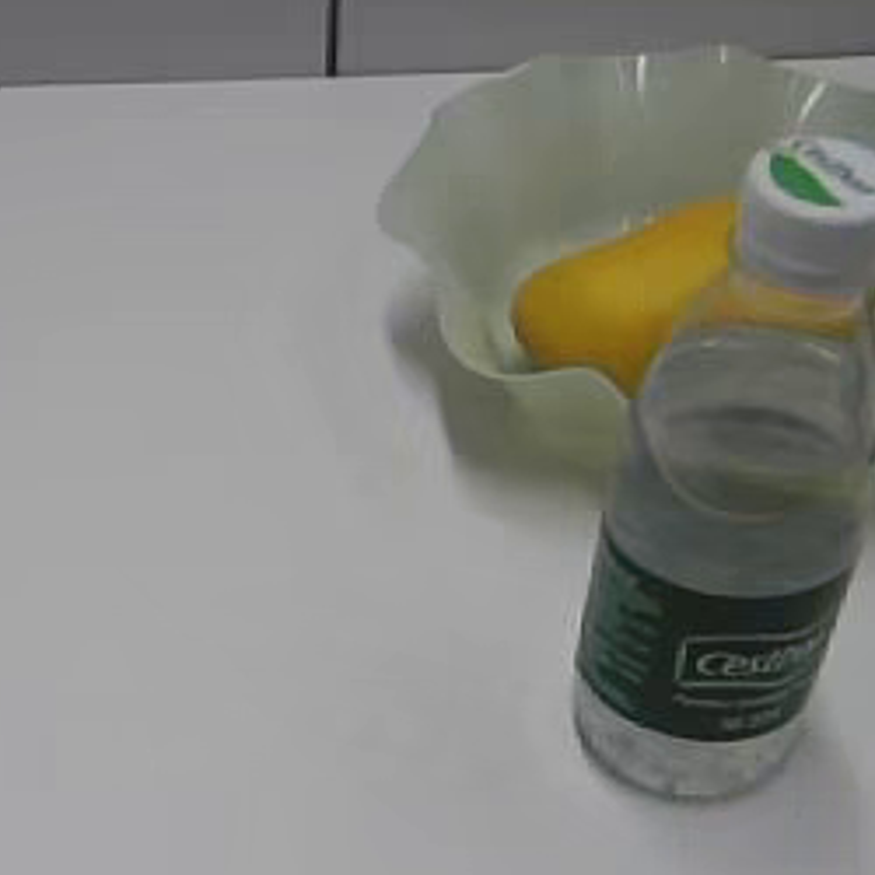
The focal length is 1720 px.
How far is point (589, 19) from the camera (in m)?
0.707
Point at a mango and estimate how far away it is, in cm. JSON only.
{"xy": [603, 306], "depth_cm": 53.0}
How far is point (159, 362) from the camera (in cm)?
57.1
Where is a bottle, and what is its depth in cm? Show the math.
Pixel: (743, 488)
Edge pixels: (636, 436), (870, 497)
Apparent span = √((870 − 636)² + (497 − 436)²) = 242 px
True span ≈ 5.5 cm
Distance from the camera = focal length × true span / apparent span = 1720 × 5.5 / 242 = 39.1 cm
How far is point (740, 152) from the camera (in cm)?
61.8
